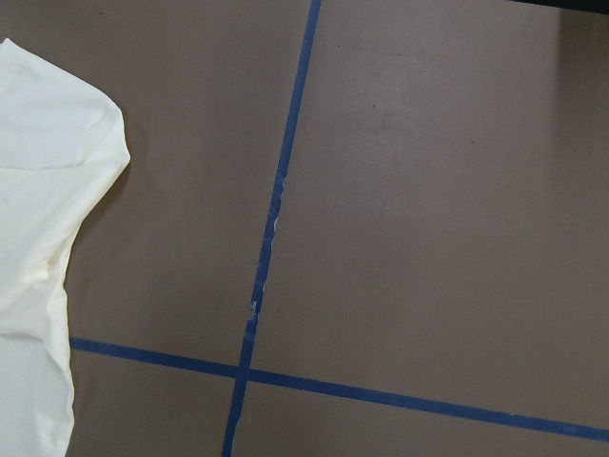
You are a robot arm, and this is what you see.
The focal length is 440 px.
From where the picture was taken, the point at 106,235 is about 40.7 centimetres away.
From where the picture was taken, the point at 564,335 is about 38.2 centimetres away.
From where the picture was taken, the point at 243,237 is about 40.3 centimetres away.
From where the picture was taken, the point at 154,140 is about 42.4 centimetres away.
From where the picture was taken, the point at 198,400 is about 37.6 centimetres away.
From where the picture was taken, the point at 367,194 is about 40.9 centimetres away.
